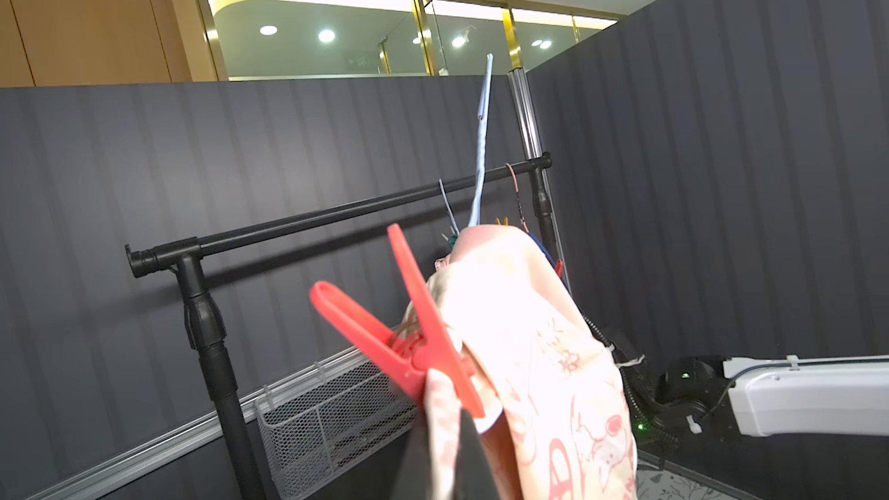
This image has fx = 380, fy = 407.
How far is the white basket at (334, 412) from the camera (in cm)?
58.1
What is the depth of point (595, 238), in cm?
93.9
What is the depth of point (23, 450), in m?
0.45
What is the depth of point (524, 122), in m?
1.01
